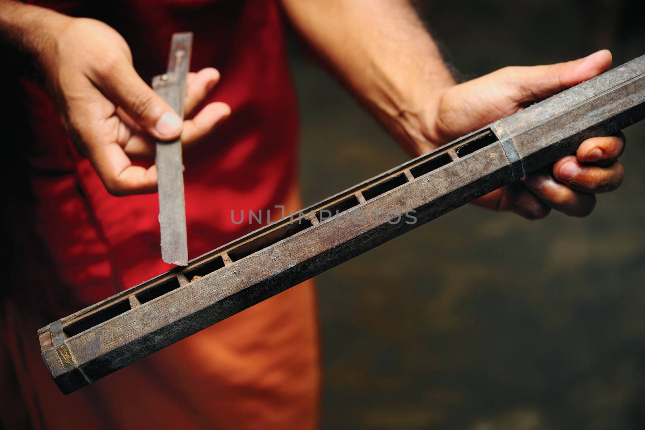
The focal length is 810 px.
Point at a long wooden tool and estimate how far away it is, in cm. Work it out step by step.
Location: (173, 155)
Opposite edges: (171, 263), (175, 33)
Size in pixels = √((175 - 171)² + (263 - 33)²) = 230 px
Real size ≈ 16.0 cm
Depth = focal length · real size / size in pixels = 810 · 16.0 / 230 = 56.3 cm
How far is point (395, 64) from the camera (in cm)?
66.5
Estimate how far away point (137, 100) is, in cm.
56.7
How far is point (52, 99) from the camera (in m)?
0.568
